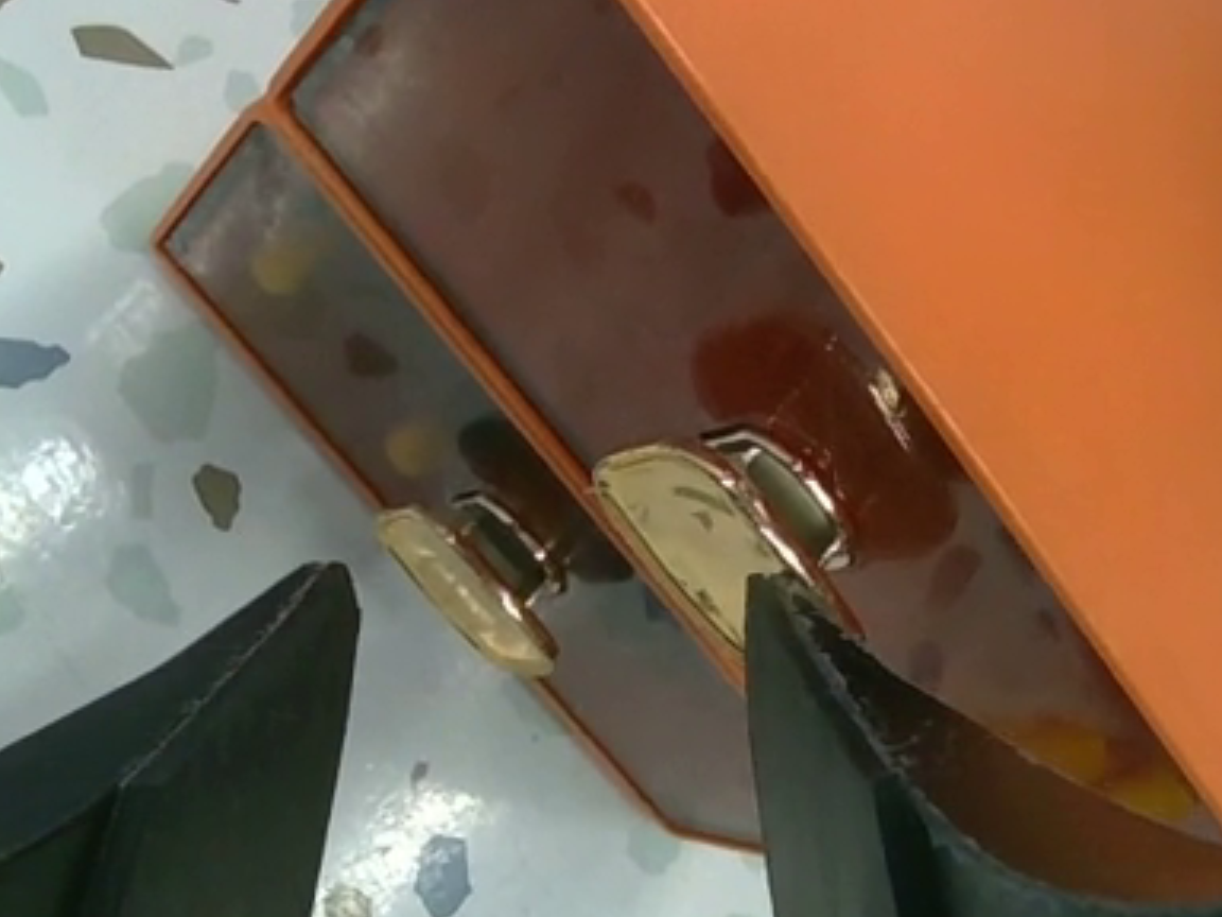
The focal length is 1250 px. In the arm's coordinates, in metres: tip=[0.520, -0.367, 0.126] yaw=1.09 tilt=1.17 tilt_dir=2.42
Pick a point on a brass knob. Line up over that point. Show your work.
Brass knob: pixel (478, 568)
Spot straight below the gripper: (288, 640)
Offset right in the image ≈ 0.019 m
Offset up in the image ≈ 0.011 m
Image right, in the arm's axes = (cos(yaw), sin(yaw)) = (cos(1.09), sin(1.09)) = (0.462, 0.887)
Image up, in the arm's axes = (-sin(yaw), cos(yaw)) = (-0.887, 0.462)
Move = offset right * image right + offset up * image up = 0.019 * (0.462, 0.887) + 0.011 * (-0.887, 0.462) = (-0.001, 0.022) m
New position = tip + move = (0.520, -0.367) + (-0.001, 0.022) = (0.519, -0.345) m
Length of the move = sqrt((-0.001)^2 + 0.022^2) = 0.022 m
Already lined up (within 0.02 m)? 0.022 >= 0.02, so no
